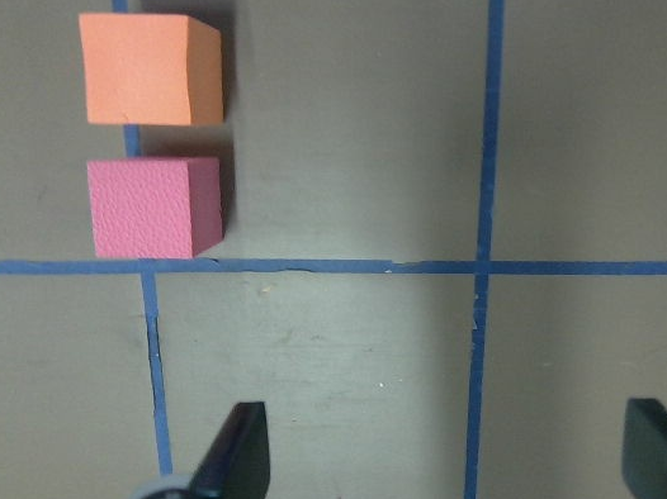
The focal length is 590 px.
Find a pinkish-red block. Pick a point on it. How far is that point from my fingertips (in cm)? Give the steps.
Where the fingertips would meet: pixel (444, 413), depth ≈ 15.9 cm
Pinkish-red block: pixel (154, 204), depth ≈ 35.2 cm
Ahead = object depth - fingertip depth = 35.2 - 15.9 = 19.3 cm
Right of the fingertips ≈ -15.9 cm
Down from the fingertips ≈ -7.7 cm
Straight-line distance = sqrt(ahead^2 + right^2 + down^2) = sqrt(19.3^2 + (-15.9)^2 + (-7.7)^2) = 26.2 cm
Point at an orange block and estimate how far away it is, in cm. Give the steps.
Pixel: (154, 67)
Edges: (85, 69), (221, 69)
Apparent span = 221 - 85 = 136 px
Real span ≈ 7.8 cm
Depth = focal length * real span / apparent span = 590 * 7.8 / 136 = 33.8 cm
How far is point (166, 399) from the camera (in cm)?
45.1
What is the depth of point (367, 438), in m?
0.455
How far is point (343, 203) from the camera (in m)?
0.409
